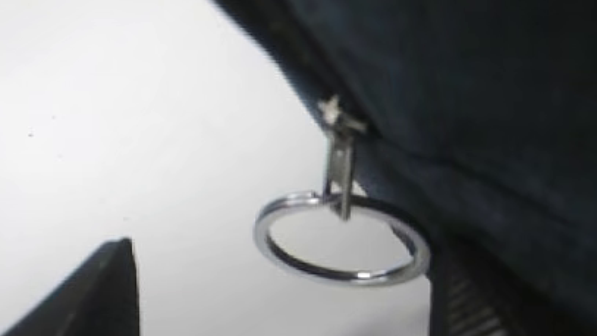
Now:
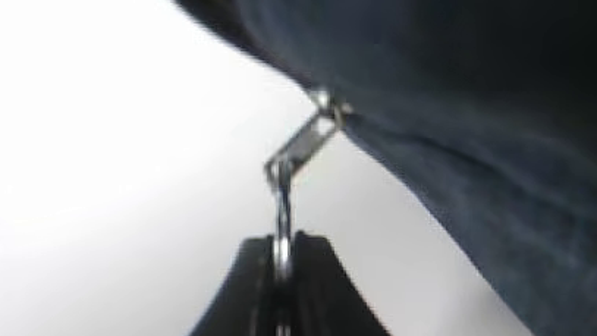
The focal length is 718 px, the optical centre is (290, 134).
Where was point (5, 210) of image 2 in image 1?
out of view
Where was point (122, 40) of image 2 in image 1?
[120, 63]
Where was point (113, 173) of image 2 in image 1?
[89, 201]
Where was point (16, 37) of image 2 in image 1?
[10, 51]
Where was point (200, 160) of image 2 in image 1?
[186, 195]
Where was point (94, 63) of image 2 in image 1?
[87, 84]
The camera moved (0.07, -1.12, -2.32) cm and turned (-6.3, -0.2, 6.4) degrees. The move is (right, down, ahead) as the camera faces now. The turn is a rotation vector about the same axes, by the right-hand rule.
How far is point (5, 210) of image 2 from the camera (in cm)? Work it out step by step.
Match in image 1: out of view, so can't triangulate
Depth by eye ≈ 27.3 cm
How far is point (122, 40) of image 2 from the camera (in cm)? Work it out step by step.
Match in image 1: (120, 63)
Lens distortion: small
Corrected for the turn = (120, 63) rotated by (6.3, 0.2, -6.4) degrees = (109, 2)
Parallax in y = 2 - 40 = -38 px
Pixels from centre = 2 - 134 = -132 px
Depth = (focal length · move down - pixels from centre · move ahead) / parallax = (718 · (-1.12) - (-132) · (-2.32)) / (-38) = (-804.16 - 306.24) / (-38) = -1110.4 / (-38) = 29.2 cm
